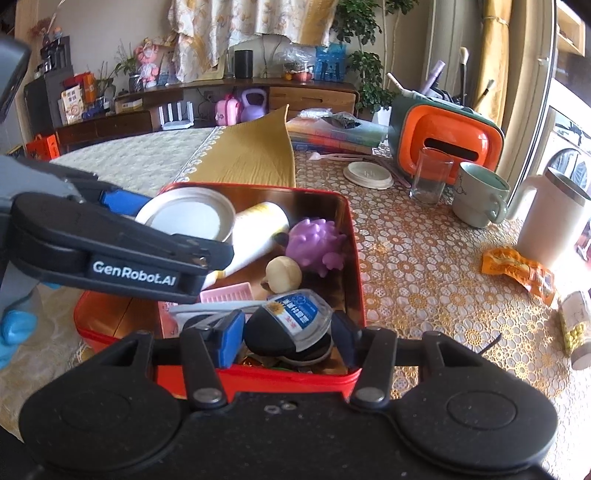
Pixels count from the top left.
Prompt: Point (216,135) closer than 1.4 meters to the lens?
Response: Yes.

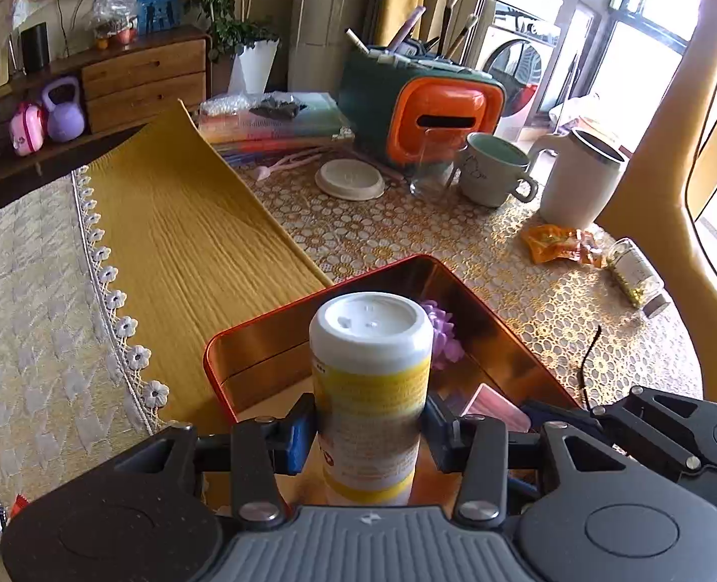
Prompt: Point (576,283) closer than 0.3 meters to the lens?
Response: No.

